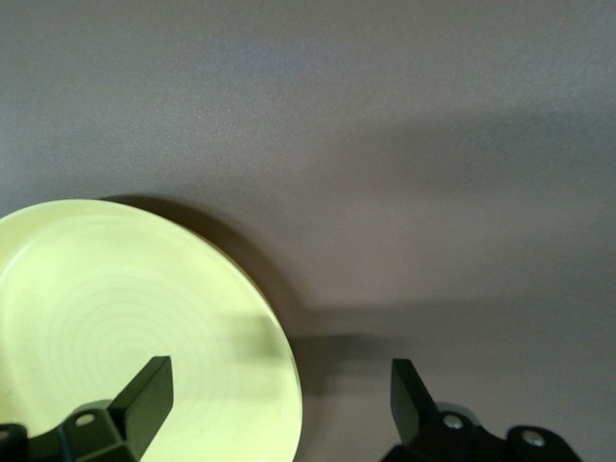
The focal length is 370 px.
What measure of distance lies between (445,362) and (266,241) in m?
0.099

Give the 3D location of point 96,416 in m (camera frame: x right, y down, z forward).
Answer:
(-0.062, 0.053, 0.107)

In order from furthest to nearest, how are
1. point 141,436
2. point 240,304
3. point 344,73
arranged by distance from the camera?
point 240,304 > point 344,73 > point 141,436

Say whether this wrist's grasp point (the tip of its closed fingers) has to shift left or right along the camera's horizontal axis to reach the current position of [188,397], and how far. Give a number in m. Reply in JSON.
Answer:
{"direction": "left", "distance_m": 0.052}

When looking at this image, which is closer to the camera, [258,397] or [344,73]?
[344,73]

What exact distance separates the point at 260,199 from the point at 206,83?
5.3 centimetres

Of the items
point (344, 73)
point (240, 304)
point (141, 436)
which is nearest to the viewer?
point (141, 436)

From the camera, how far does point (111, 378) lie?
0.193 metres

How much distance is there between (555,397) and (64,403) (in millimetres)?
247

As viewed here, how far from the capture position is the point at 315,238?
0.164m

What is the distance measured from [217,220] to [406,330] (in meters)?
0.099

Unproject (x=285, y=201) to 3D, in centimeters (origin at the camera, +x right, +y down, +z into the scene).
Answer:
(-1.1, -1.3, 16.1)

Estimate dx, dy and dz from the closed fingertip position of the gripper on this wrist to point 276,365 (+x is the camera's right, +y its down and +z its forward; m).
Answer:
(-0.005, 0.002, 0.009)

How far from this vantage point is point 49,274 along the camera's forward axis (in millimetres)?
179

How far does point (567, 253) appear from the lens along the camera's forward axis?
15.1 centimetres

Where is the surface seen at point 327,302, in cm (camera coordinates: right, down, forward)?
(0.8, 3.2, 17.0)

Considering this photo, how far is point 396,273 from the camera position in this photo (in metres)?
0.163

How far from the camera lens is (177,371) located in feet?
0.610

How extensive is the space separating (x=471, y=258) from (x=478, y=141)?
48 millimetres

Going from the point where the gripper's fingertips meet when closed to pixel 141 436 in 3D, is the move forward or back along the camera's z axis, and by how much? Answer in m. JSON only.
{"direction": "back", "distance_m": 0.042}

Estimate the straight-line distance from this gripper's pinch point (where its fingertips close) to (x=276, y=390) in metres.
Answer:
0.021

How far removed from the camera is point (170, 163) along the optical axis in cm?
16.4

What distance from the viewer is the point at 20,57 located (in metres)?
0.161

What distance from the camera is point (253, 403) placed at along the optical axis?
7.18 inches

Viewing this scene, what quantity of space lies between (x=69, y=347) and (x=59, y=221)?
7.0 cm

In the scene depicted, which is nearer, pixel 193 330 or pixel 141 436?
pixel 141 436

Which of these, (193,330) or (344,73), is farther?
(193,330)
